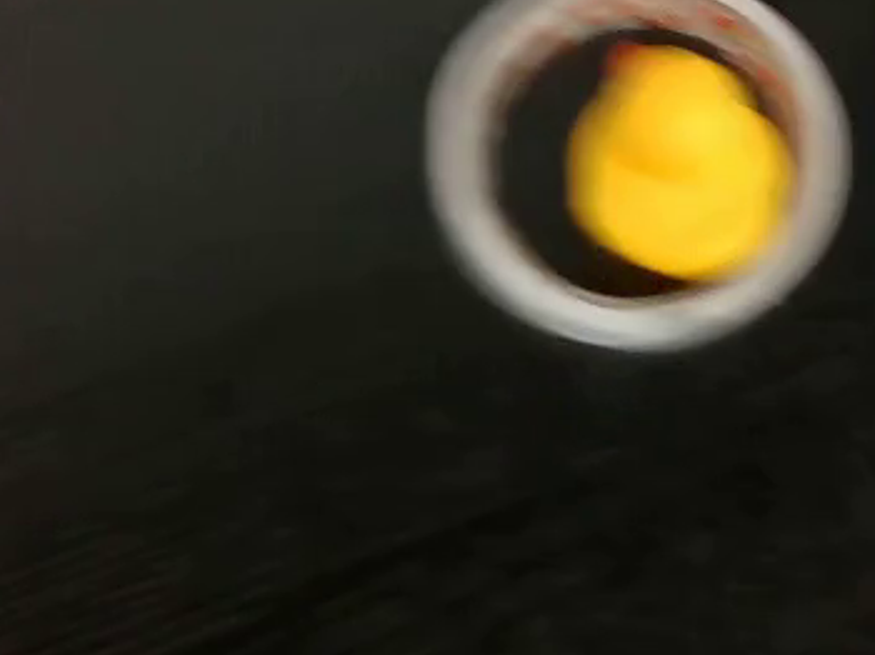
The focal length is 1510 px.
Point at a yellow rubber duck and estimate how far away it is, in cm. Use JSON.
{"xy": [678, 168], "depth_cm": 36.4}
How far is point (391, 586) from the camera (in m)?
0.351
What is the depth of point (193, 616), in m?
0.346
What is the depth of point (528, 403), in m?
0.366
